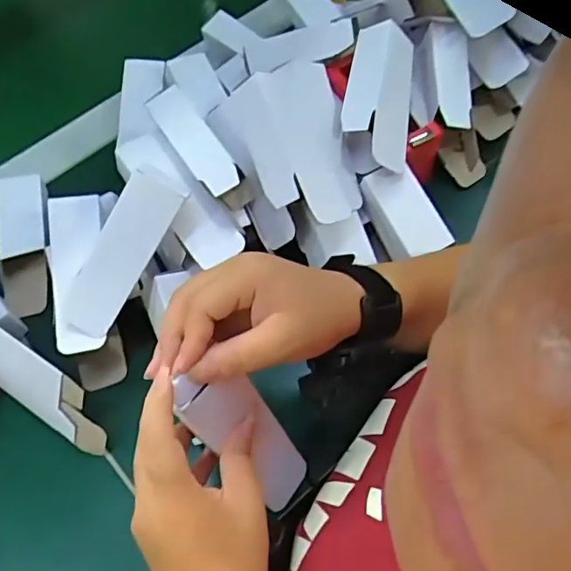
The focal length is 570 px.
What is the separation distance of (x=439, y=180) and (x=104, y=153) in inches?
13.29

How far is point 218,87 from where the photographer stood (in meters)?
0.605

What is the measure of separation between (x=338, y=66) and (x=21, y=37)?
86.9 centimetres

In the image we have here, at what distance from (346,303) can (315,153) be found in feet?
0.929

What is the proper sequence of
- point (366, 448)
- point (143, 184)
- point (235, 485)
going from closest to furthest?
point (235, 485)
point (366, 448)
point (143, 184)

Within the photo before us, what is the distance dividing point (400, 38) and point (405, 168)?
0.108 m

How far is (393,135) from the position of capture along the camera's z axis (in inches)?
18.77

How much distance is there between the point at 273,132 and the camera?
524mm

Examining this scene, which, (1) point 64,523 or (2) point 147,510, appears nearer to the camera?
(2) point 147,510

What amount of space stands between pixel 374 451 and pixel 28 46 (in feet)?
3.738

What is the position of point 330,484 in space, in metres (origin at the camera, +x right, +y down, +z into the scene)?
(0.028, 0.124, 0.359)

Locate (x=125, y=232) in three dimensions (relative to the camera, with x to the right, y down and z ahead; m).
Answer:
(-0.123, -0.040, 0.439)

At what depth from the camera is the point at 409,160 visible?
19.38 inches

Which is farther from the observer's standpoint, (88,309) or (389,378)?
(88,309)

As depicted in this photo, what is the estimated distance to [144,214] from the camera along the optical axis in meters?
0.431

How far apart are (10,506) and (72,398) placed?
0.406ft

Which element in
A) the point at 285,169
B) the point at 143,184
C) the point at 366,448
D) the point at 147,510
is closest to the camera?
the point at 147,510

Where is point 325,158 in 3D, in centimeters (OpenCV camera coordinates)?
(4.0, -12.8, 58.0)

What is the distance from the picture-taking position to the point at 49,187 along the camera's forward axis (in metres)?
0.594

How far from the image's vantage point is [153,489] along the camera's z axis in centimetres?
28.4

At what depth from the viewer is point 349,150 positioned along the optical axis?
50.0 cm

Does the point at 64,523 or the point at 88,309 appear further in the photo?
the point at 64,523

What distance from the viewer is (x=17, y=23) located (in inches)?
42.15
